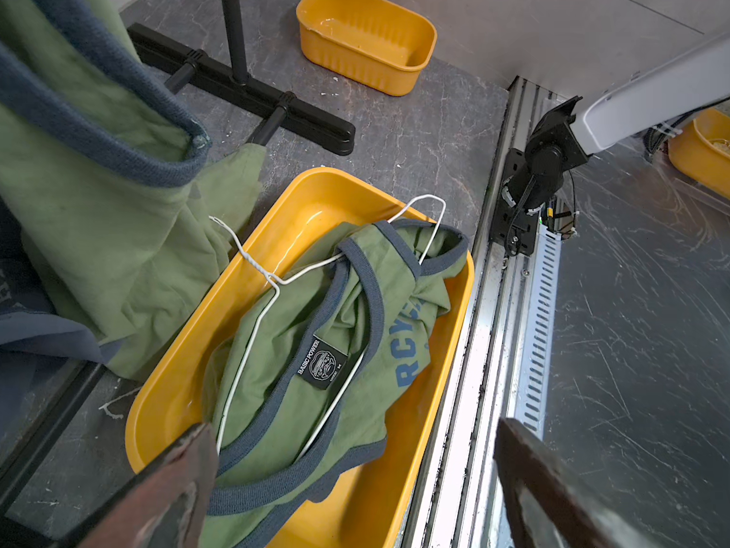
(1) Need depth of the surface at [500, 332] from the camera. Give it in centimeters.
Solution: 45.1 centimeters.
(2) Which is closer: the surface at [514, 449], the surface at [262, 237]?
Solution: The surface at [514, 449].
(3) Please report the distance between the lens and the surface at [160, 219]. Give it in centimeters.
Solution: 17.1 centimeters.
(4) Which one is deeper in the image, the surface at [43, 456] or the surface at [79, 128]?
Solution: The surface at [43, 456].
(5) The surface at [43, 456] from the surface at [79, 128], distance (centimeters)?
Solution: 32.6 centimeters.
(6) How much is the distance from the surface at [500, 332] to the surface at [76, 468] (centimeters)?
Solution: 49.2 centimeters.
